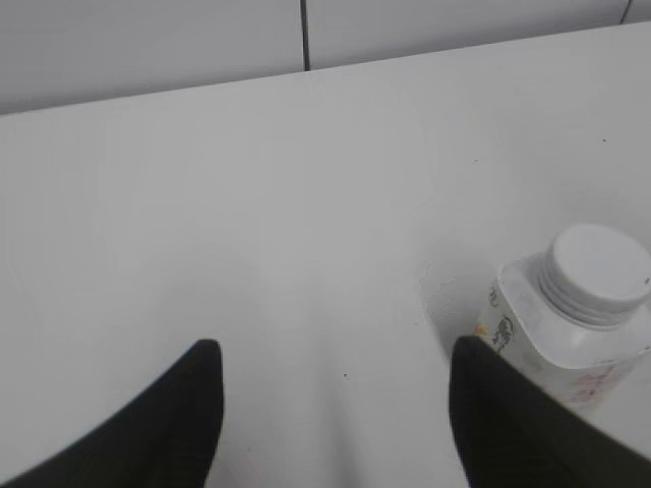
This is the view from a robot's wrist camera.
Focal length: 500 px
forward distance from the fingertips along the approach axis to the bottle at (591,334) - 57 millimetres
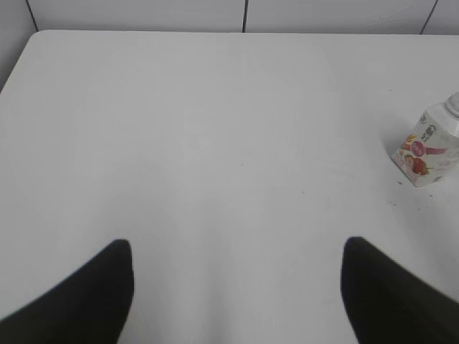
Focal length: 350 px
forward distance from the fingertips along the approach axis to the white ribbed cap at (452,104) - 284 millimetres
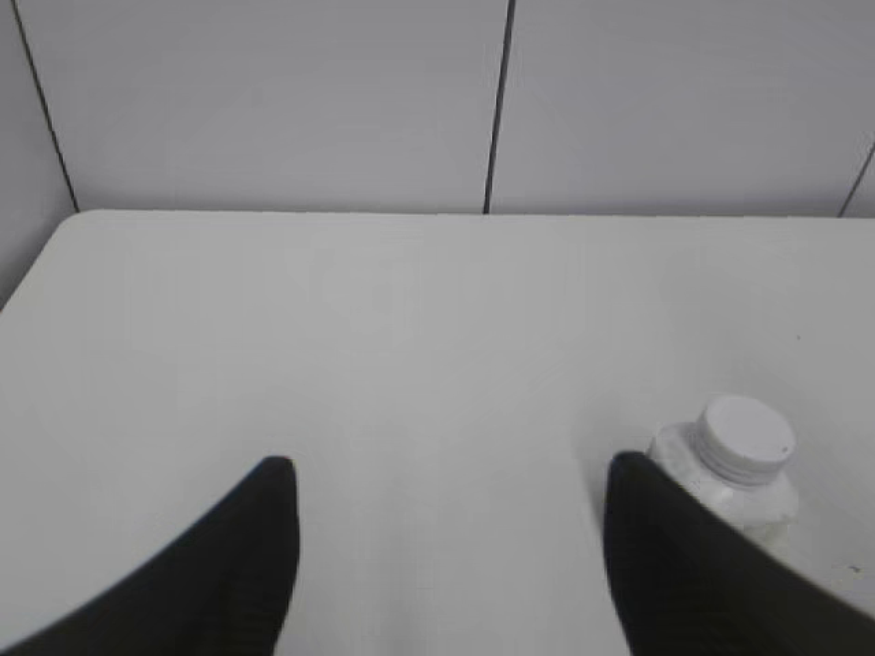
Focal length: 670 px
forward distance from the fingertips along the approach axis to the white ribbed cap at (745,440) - 132 millimetres
